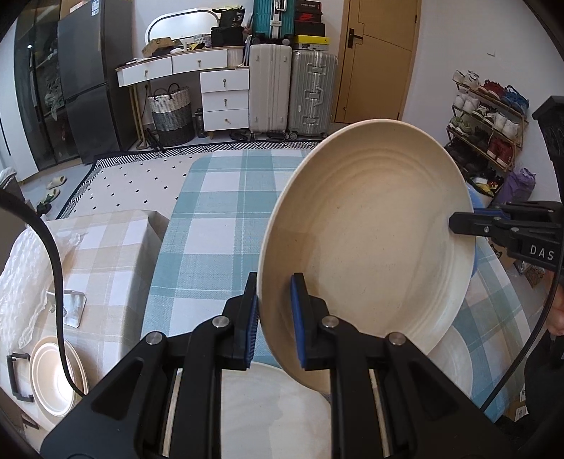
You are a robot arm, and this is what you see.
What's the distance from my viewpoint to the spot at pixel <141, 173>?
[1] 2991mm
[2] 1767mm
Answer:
2
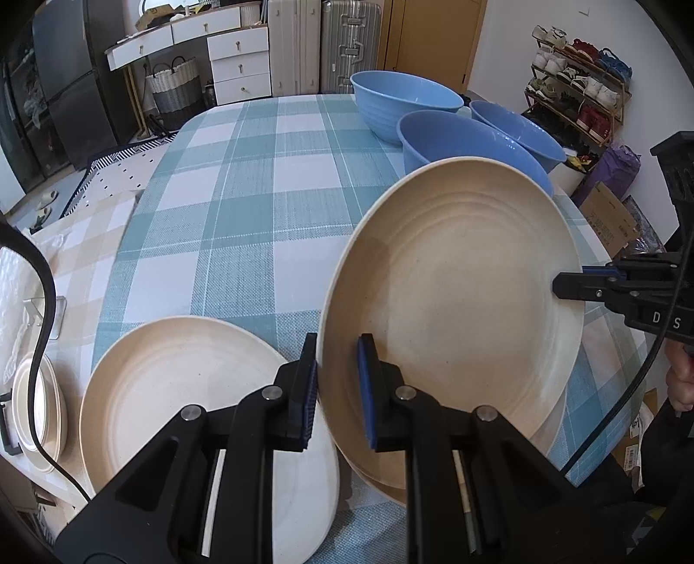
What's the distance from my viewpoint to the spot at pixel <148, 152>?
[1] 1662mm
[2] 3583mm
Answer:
1
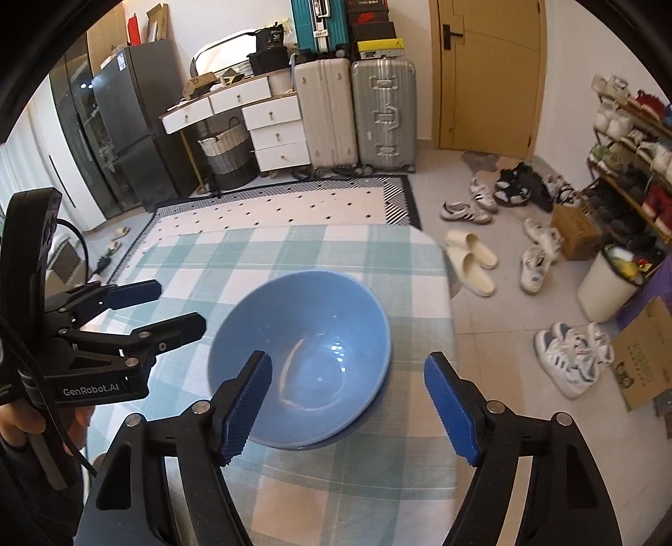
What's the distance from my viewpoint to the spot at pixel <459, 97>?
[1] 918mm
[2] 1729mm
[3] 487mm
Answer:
2
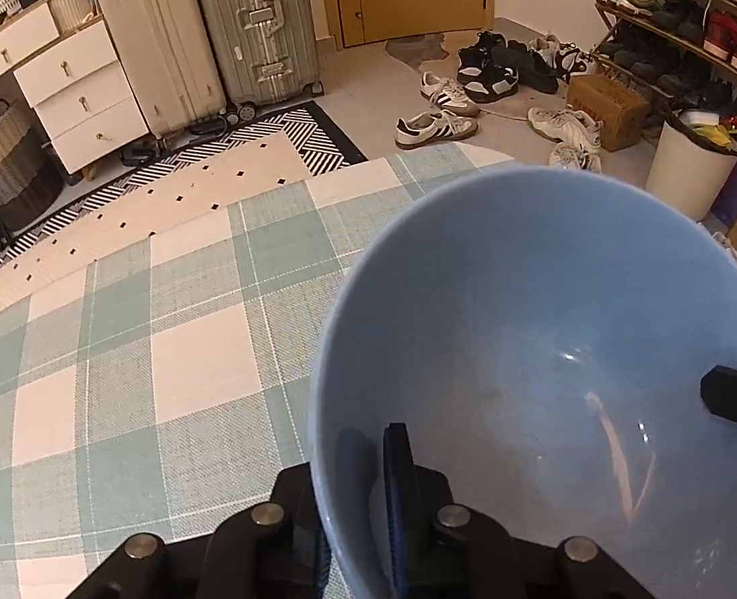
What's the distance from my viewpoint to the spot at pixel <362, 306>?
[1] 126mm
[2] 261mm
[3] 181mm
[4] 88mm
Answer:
1
